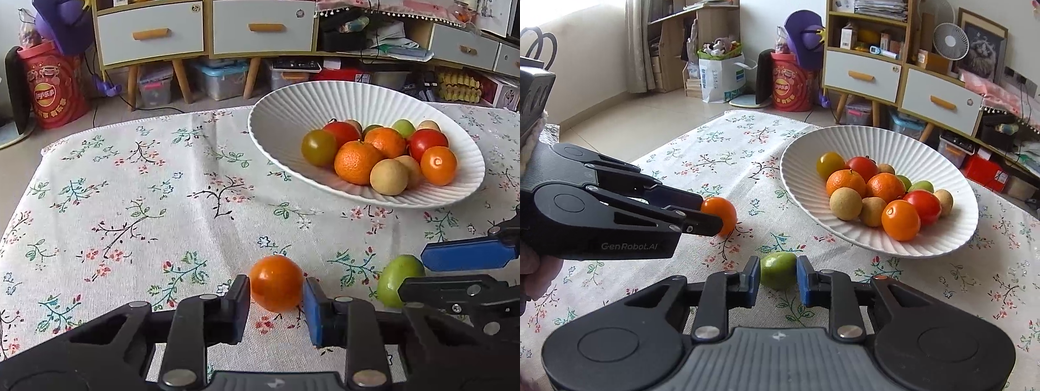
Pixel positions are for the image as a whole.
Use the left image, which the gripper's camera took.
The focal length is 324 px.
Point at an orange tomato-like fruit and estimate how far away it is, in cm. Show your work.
Pixel: (276, 281)
Edge pixels: (273, 255), (282, 312)
Size in pixels = √((282 - 273)² + (312 - 255)²) = 58 px
Real size ≈ 2.8 cm
Distance from the camera = focal length × real size / size in pixels = 324 × 2.8 / 58 = 15.6 cm
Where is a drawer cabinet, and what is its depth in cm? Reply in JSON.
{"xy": [207, 25], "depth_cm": 92.4}
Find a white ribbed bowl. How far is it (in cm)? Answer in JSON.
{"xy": [285, 117], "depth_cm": 29.1}
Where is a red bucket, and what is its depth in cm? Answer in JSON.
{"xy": [51, 90], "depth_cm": 91.3}
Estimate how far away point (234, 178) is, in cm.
26.8
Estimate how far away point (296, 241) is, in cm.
21.9
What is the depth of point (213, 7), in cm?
88.5
